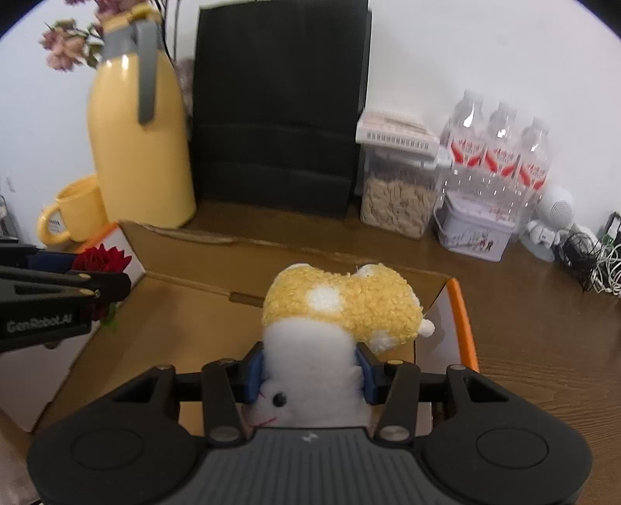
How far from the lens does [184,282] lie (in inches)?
11.09

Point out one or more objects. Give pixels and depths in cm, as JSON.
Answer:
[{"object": "bench", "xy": [543, 330], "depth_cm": 26.3}, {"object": "yellow-and-white plush toy", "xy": [333, 311], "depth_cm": 14.1}, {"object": "open cardboard box", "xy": [186, 311], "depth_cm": 25.7}]

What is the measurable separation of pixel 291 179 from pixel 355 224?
112 millimetres

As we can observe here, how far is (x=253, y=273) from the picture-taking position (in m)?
0.257

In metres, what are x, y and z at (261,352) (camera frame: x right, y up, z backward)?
(-0.022, -0.032, -0.123)

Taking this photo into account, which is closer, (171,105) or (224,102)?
(171,105)

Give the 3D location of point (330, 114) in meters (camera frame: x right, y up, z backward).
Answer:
(0.024, 0.211, -0.323)

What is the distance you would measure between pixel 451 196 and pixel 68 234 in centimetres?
58.7

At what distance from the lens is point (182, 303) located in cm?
26.2

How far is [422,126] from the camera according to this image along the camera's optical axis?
344 mm

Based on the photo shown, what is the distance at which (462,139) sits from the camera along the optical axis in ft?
1.157

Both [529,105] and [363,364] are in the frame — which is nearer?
[363,364]

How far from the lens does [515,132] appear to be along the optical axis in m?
0.332

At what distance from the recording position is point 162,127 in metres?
0.276

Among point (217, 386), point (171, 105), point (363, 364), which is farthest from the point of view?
point (171, 105)

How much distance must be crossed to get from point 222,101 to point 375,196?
0.851 ft

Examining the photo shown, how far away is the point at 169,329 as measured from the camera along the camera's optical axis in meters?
0.238

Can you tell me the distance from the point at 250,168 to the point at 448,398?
1.317 ft
